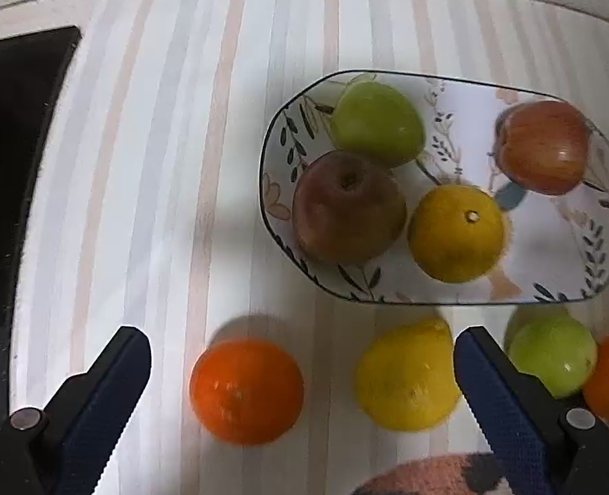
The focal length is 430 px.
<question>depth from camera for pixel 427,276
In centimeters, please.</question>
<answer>approximately 26.0 centimeters</answer>
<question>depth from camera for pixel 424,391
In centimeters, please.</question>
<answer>approximately 20.1 centimeters</answer>
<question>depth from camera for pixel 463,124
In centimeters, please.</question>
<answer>approximately 28.6 centimeters</answer>
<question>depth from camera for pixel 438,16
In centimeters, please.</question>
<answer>approximately 31.8 centimeters</answer>
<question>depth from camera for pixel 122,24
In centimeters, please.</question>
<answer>approximately 31.3 centimeters</answer>
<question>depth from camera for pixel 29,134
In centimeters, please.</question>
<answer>approximately 28.8 centimeters</answer>
